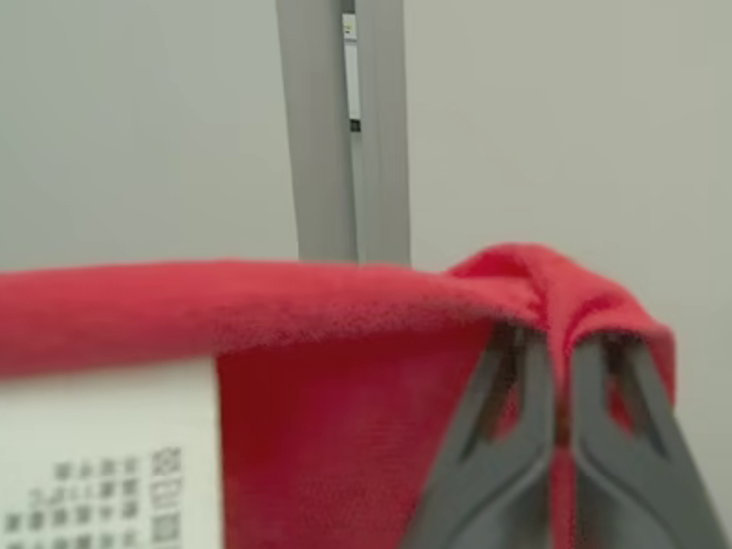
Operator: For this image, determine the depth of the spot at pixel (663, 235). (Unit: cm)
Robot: Close to 55.6 centimeters.
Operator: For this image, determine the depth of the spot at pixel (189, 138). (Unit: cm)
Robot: Close to 64.4 centimeters.
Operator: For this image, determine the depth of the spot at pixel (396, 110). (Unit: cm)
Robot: Close to 58.4 centimeters.
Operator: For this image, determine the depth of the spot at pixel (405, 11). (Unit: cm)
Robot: Close to 56.0 centimeters.
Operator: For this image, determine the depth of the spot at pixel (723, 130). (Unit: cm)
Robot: Close to 52.1 centimeters.
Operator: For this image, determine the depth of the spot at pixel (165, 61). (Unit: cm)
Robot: Close to 62.9 centimeters.
